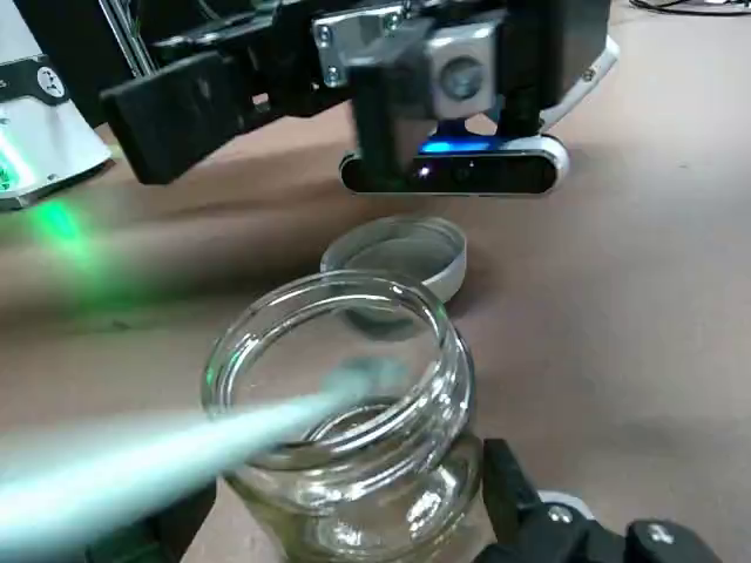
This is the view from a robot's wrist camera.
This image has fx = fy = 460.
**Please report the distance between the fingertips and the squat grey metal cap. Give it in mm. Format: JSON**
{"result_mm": 143}

